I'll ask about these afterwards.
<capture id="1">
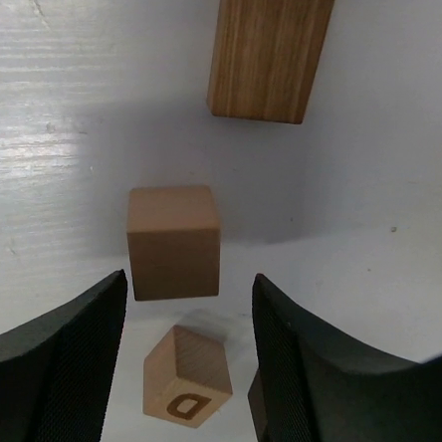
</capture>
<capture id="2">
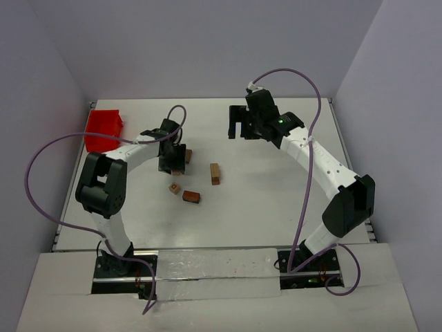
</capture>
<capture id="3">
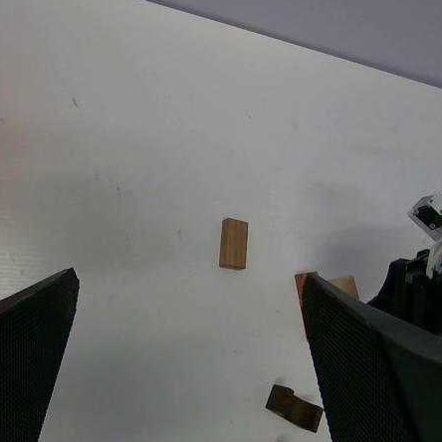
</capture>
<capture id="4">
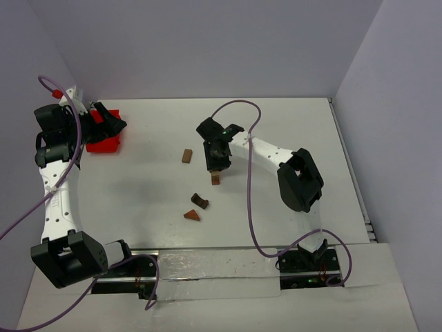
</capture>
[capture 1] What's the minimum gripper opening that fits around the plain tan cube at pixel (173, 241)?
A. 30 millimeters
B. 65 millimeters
A
